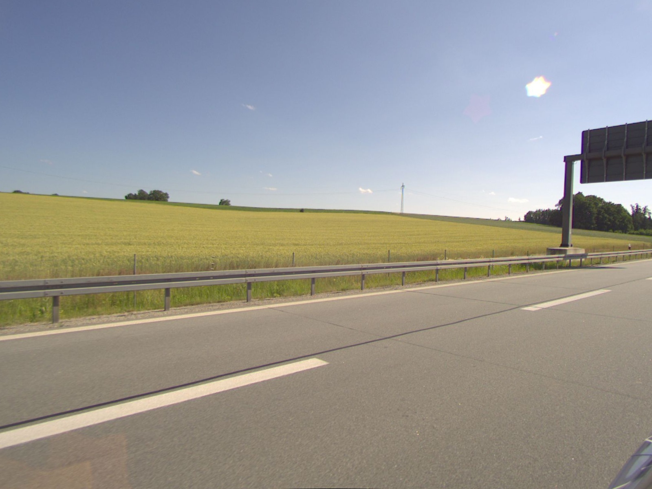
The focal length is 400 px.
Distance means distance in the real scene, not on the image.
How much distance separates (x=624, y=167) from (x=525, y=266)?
13355 mm

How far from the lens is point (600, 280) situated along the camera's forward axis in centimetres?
1526

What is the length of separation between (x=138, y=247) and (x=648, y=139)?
1451 inches

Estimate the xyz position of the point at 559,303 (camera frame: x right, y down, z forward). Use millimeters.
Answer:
(5645, 1374, 9694)

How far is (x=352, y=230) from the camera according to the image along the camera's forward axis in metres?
78.0

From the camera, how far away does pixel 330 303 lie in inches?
378

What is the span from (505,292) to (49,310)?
11.6m

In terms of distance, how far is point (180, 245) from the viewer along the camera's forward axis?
32392mm

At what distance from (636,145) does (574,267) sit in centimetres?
1268

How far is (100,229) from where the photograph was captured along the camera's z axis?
45461 mm

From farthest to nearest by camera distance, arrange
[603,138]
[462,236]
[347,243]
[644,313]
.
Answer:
[462,236] > [347,243] > [603,138] > [644,313]

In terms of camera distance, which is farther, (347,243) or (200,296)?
(347,243)

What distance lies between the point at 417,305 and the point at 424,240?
160 feet

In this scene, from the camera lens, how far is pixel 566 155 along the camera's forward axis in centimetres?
3125

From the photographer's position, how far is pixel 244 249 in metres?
32.5

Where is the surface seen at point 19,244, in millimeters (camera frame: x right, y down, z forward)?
(-19583, -19, 26223)

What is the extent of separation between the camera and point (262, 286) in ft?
40.6

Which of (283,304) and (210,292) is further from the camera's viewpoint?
(210,292)

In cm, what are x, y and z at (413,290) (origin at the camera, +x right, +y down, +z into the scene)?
(261, 132, 1200)

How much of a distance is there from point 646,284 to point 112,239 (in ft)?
119

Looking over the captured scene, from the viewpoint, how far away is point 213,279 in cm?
932

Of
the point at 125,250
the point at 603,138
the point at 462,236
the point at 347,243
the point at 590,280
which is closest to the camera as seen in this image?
the point at 590,280

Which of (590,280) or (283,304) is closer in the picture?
(283,304)
